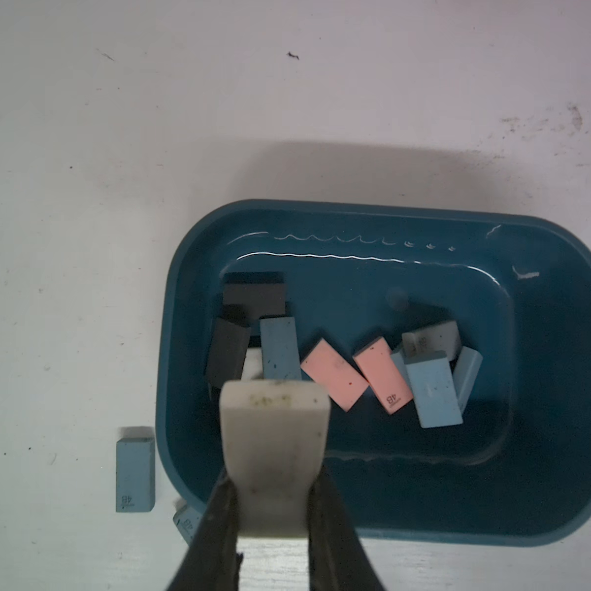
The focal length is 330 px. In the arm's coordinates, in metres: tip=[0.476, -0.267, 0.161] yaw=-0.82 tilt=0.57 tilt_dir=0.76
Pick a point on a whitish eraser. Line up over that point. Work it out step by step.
Whitish eraser: pixel (273, 424)
Going straight down, the gripper lands at: (277, 479)
Offset right in the picture: about -0.001 m
Offset up in the picture: about 0.020 m
Picture right, in the arm's axes = (cos(yaw), sin(yaw)) = (cos(-0.82), sin(-0.82)) = (0.682, -0.731)
Picture up, in the arm's axes = (-sin(yaw), cos(yaw)) = (0.731, 0.682)
Move = offset right * picture right + offset up * picture up = -0.001 * (0.682, -0.731) + 0.020 * (0.731, 0.682) = (0.014, 0.014) m
Target = tip + move = (0.476, -0.267) + (0.014, 0.014) = (0.490, -0.253) m
Distance to move = sqrt(0.014^2 + 0.014^2) = 0.01980 m
Lined up before the move (within 0.02 m)? 0.01980 < 0.02, so yes
